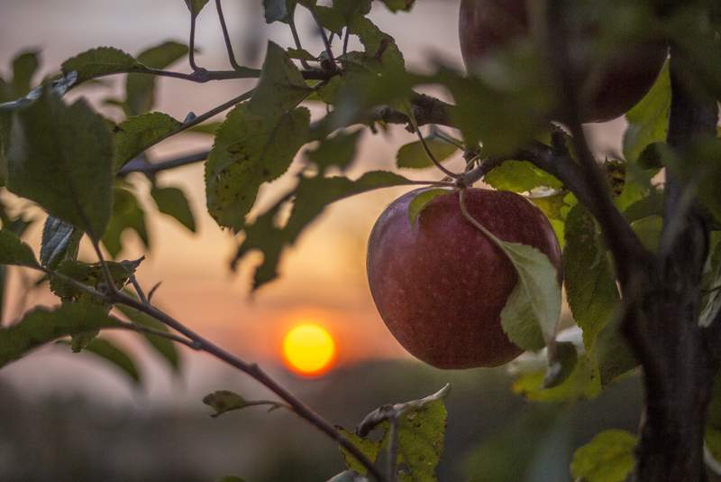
Determine whether the dark silhouetted leaf near (63, 162) is narrower than 57 mm. yes
Judging by the image, how wide do you think the dark red apple near (451, 273) is? about 82 mm
